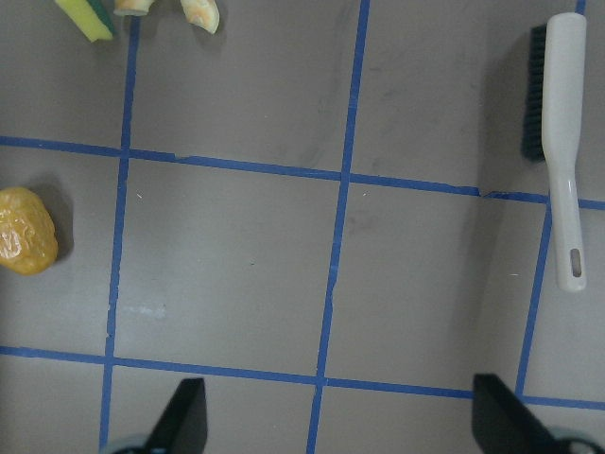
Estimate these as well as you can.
[request] is the handle at [563, 193] more right than the gripper fingers
(yes/no)
[reply] Yes
